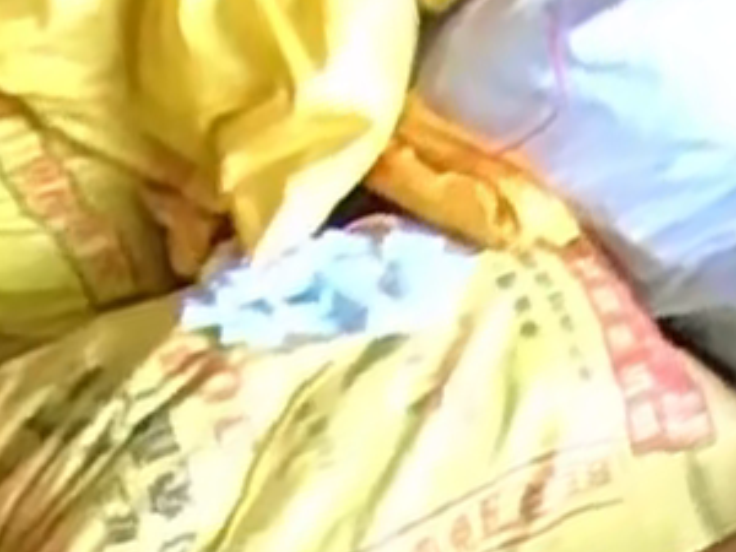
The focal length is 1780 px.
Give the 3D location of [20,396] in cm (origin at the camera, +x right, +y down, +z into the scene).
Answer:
(-25.9, 9.0, 132.8)

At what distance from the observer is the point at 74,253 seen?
1623mm

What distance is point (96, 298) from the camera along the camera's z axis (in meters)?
1.666

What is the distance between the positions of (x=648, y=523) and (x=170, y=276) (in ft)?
1.673

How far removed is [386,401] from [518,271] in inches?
8.45

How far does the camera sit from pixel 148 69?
66.16 inches

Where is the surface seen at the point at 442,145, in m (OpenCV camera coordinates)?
(0.066, -0.113, 1.579)

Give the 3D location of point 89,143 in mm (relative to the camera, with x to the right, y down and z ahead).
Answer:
(-245, -115, 1582)

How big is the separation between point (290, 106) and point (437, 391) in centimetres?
27.0

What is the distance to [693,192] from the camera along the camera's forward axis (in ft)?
5.414

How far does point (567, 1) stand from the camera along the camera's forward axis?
1619 millimetres

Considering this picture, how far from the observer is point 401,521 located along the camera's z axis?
4.444ft

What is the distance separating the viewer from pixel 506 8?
1616 millimetres

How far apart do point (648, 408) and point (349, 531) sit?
1.094 ft

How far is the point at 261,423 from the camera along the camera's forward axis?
4.355 feet

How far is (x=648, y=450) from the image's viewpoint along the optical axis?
60.62 inches
